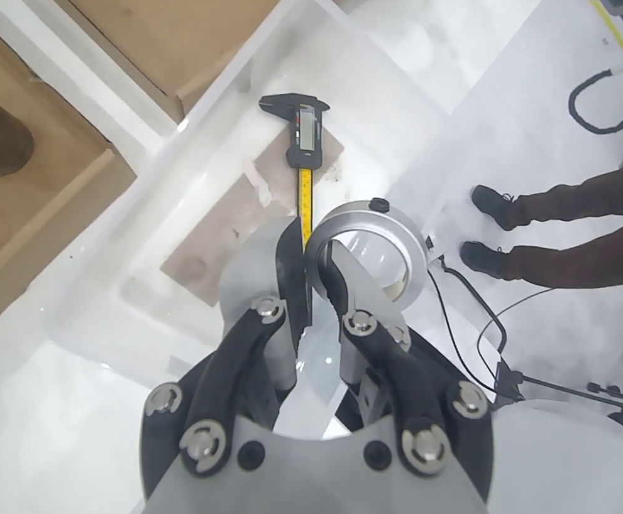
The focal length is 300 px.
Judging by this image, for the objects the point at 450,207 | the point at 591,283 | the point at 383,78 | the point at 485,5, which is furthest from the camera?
the point at 450,207

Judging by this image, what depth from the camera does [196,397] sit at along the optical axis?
0.239 feet

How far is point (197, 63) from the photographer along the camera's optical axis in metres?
0.273

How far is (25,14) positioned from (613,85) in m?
2.702

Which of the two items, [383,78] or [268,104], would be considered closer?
[383,78]

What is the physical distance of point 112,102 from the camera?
0.833 feet

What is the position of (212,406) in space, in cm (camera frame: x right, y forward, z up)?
(-2.3, 7.1, -3.5)

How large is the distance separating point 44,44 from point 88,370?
284 millimetres

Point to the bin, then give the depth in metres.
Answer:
(212, 93), 0.191 metres

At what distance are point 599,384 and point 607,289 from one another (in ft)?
1.712

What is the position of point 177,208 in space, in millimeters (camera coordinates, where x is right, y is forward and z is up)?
(-123, 273, 45)

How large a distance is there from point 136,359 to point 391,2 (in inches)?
18.15

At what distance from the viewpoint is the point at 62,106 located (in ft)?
0.695

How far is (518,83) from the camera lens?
1384 mm

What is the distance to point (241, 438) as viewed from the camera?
0.064 metres

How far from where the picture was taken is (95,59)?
247 mm

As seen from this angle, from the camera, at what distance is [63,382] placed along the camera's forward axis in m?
0.246

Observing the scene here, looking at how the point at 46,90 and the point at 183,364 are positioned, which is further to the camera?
the point at 183,364

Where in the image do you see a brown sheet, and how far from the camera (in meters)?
(220, 237), 0.285 meters
